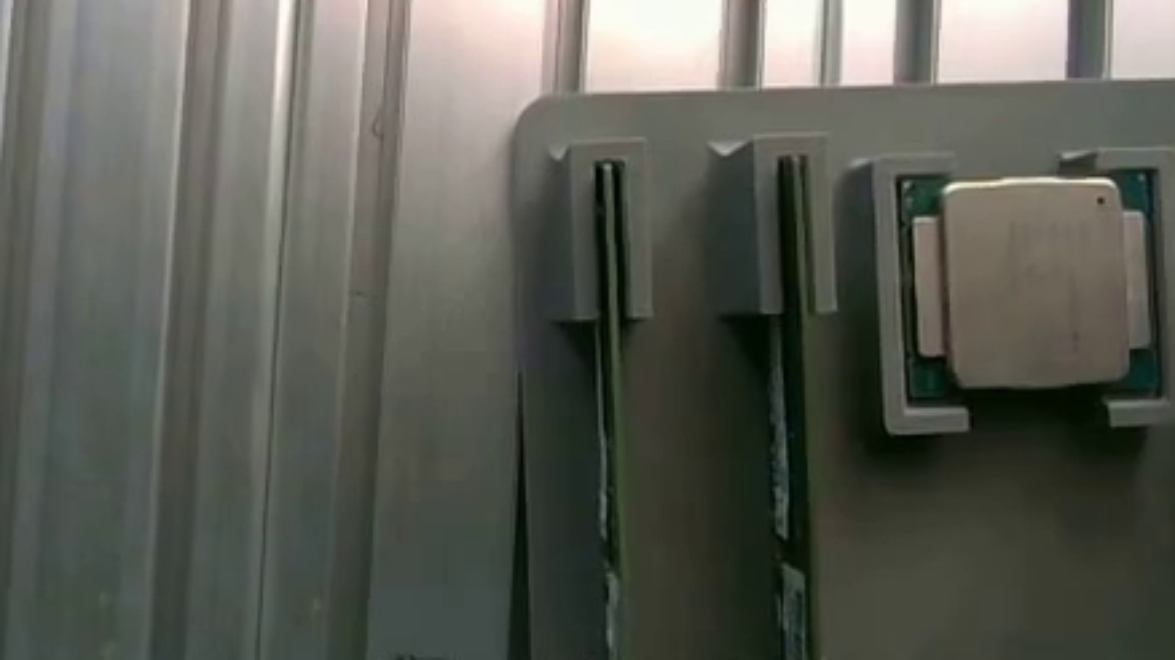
<question>Planning a pinch grasp on the square silver processor: how wide is it? [inches] Leave out the unit.</question>
<answer>1.5</answer>
